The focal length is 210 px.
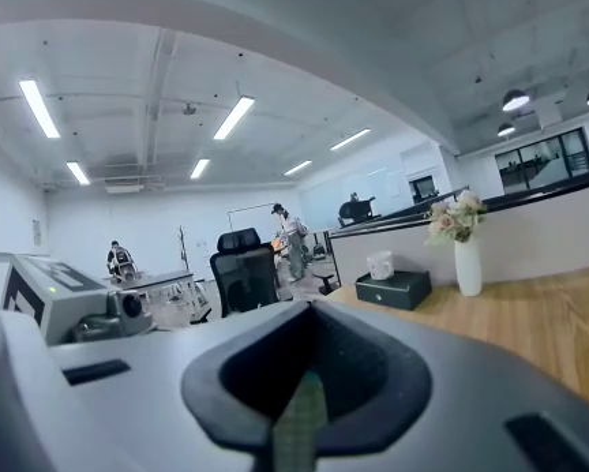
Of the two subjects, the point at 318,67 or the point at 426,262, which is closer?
the point at 426,262

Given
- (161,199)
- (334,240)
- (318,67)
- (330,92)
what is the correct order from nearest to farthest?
(334,240), (318,67), (330,92), (161,199)

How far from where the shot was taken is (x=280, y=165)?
19.340 feet

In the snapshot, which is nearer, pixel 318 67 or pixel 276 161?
pixel 318 67

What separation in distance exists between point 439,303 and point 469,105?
5700 millimetres

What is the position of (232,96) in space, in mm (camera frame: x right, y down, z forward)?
(-1171, -2459, 3108)

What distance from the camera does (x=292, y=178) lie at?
5924 mm

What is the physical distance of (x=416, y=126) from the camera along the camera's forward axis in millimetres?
2483

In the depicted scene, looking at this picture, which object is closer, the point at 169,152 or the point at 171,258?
the point at 169,152

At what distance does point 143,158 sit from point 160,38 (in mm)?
3378

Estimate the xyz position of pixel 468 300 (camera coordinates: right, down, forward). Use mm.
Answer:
(496, 210, 482)

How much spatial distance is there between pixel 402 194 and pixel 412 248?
173.81 inches

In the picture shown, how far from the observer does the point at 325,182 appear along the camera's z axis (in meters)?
5.548

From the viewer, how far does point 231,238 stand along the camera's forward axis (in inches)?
65.12

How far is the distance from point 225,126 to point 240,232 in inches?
82.24

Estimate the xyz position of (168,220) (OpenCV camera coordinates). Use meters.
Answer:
(-3.566, -0.348, 5.397)

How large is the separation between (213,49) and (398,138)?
14.281 ft

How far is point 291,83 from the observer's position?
3063 mm

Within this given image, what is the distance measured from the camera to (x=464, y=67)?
2324 mm

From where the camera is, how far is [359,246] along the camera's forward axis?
0.887 m

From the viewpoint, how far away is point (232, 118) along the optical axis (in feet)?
8.603

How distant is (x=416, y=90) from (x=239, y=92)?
2928 millimetres

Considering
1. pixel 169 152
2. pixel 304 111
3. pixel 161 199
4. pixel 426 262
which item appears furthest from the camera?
pixel 161 199
